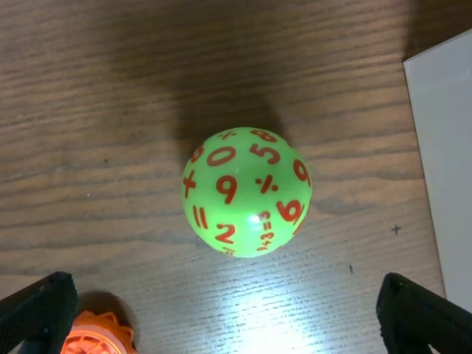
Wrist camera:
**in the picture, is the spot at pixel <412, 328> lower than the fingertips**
Yes.

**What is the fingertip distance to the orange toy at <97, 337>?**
5.0 inches.

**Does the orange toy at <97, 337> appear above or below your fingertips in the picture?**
Below.

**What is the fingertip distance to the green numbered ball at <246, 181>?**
2.1 inches.

